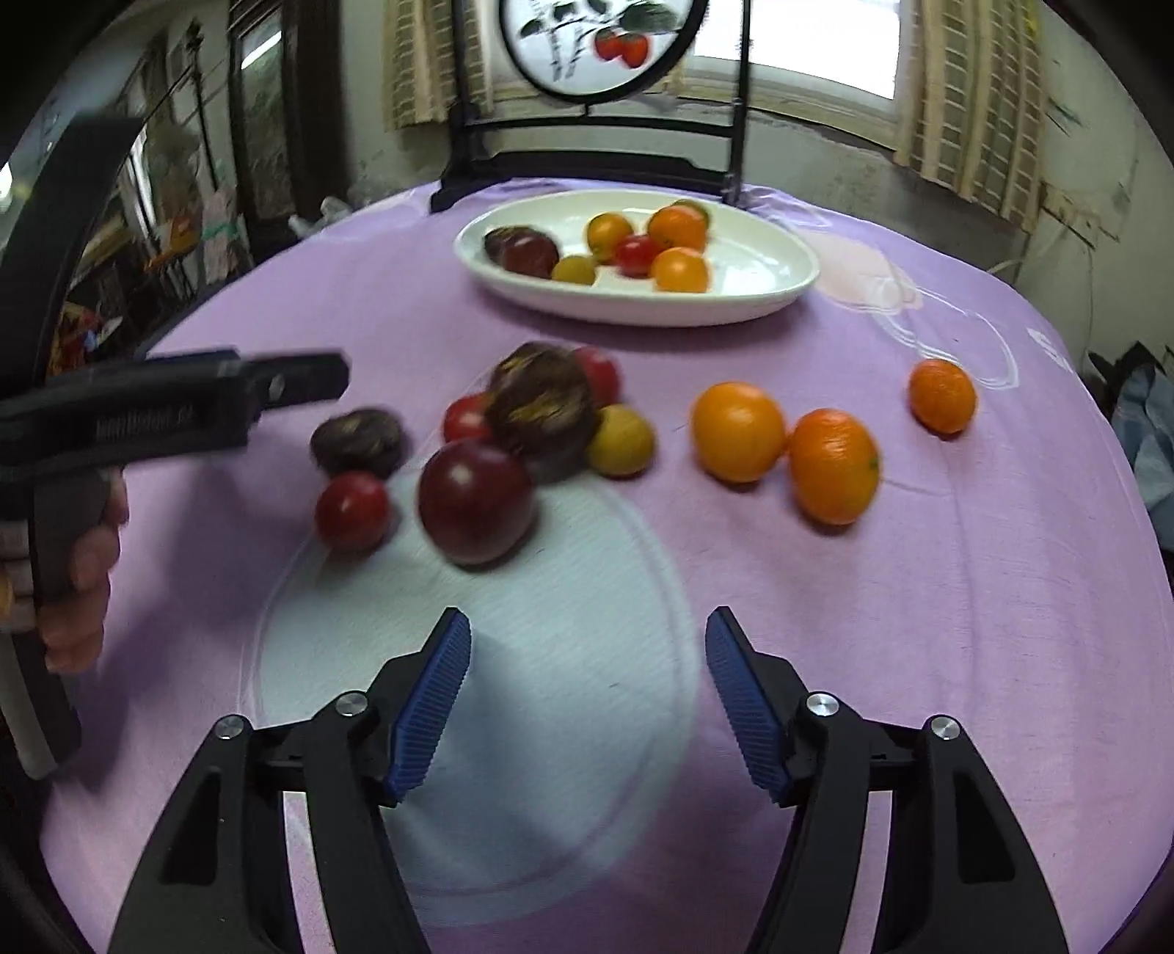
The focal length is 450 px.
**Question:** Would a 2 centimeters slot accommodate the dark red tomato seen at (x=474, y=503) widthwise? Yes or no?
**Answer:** No.

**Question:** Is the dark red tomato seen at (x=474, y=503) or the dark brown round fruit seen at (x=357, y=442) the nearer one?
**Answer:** The dark red tomato.

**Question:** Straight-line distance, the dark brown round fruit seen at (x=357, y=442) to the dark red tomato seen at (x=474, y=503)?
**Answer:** 2.5 inches.

